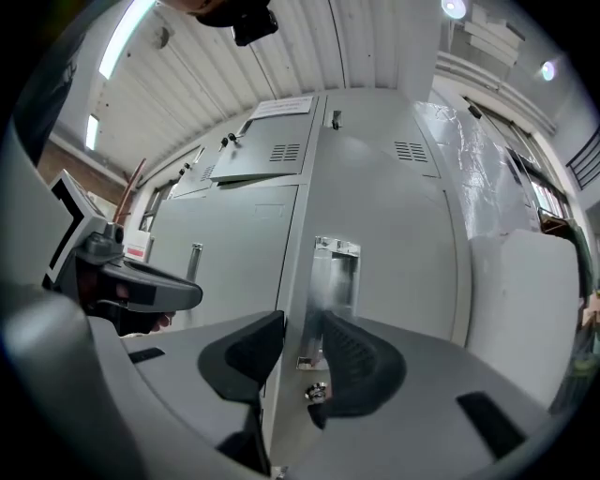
greater camera distance (the point at (428, 260), the point at (271, 124)): The point at (271, 124)
distance from camera to the point at (385, 127): 0.270 metres
measured depth of the point at (253, 215): 0.283 metres
the point at (304, 124) depth: 0.340 metres
the point at (316, 123) camera range: 0.332 metres
the point at (422, 209) observed depth: 0.170 metres
distance the point at (271, 124) to the point at (316, 123): 0.144 metres
